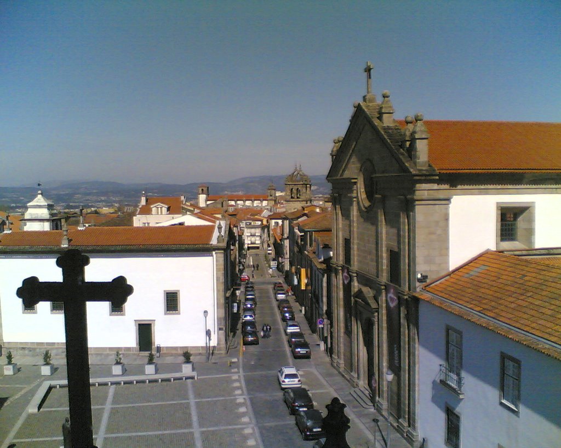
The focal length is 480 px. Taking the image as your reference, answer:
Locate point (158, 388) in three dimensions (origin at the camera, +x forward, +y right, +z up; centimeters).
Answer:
(3089, -787, -1060)

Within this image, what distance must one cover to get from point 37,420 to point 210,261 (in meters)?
15.8

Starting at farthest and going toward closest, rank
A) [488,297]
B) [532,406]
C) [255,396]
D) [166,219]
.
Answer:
1. [166,219]
2. [255,396]
3. [488,297]
4. [532,406]

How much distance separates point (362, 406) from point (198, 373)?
12.2 metres

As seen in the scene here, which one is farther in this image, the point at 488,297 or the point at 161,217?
the point at 161,217

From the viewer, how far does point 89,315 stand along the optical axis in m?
37.2

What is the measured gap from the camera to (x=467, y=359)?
17.7 metres

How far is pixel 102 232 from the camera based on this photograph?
1576 inches

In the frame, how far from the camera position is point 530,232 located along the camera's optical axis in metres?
23.6

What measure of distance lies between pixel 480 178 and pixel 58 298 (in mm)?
20983

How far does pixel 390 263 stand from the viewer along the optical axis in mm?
24875

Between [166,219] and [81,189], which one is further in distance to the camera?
[166,219]

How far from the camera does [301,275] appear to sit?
4984cm

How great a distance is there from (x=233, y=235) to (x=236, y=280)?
31.9ft

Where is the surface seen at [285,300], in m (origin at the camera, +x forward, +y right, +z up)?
(57.22, 0.62, -9.07)

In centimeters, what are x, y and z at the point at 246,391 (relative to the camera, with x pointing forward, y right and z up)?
(2992, -210, -1044)

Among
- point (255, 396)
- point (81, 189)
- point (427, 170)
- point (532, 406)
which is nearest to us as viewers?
point (532, 406)

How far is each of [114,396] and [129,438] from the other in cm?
626

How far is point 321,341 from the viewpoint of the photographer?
3934 centimetres

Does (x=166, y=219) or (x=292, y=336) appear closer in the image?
(x=292, y=336)

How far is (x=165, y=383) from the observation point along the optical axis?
104ft

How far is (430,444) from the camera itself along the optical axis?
67.7 feet

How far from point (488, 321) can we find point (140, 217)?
64616mm
